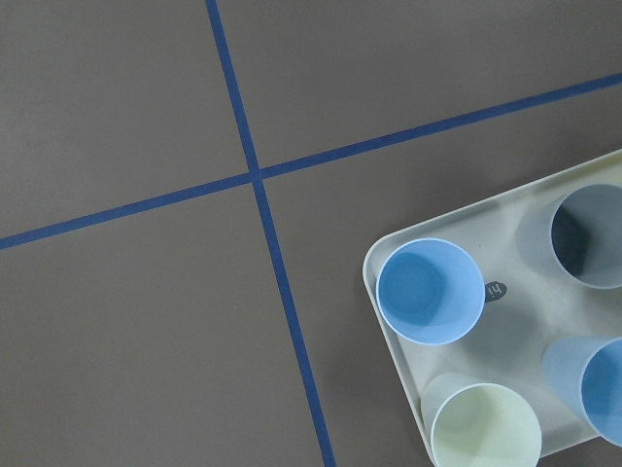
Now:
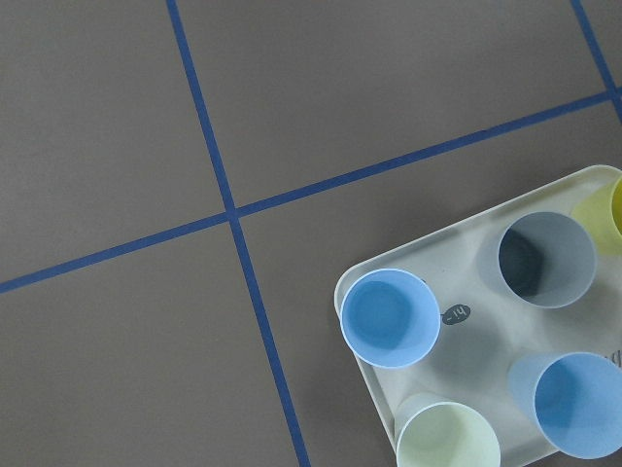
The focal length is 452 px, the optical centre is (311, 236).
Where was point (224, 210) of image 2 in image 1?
[246, 170]
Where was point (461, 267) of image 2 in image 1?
[499, 242]
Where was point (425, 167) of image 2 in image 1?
[466, 134]
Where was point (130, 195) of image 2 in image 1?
[146, 149]
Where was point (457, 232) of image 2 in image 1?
[497, 204]
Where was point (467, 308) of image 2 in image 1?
[504, 286]
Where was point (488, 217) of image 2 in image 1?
[531, 190]
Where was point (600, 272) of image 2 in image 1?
out of view
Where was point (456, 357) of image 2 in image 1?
[489, 337]
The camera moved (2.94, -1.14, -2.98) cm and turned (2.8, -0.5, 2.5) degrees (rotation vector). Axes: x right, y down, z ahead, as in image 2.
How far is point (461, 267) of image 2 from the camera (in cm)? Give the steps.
Same point in image 1: (499, 242)
Lens distortion: small
With the camera's turn undone = (499, 242) rotated by (-2.8, 0.5, -2.5) degrees = (504, 256)
Parallax in x = 504 - 461 = 43 px
Pixels from centre = 504 - 311 = 193 px
Depth = (focal length · move right - pixels from centre · move ahead) / parallax = (452 · 2.94 - 193 · (-2.98)) / 43 = (1328.88 - (-575.14)) / 43 = 1904.02 / 43 = 44.3 cm
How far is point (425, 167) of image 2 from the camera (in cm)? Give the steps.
Same point in image 1: (466, 134)
Lens distortion: small
With the camera's turn undone = (466, 134) rotated by (-2.8, 0.5, -2.5) degrees = (465, 150)
Parallax in x = 465 - 425 = 40 px
Pixels from centre = 465 - 311 = 154 px
Depth = (focal length · move right - pixels from centre · move ahead) / parallax = (452 · 2.94 - 154 · (-2.98)) / 40 = (1328.88 - (-458.92)) / 40 = 1787.8 / 40 = 44.7 cm
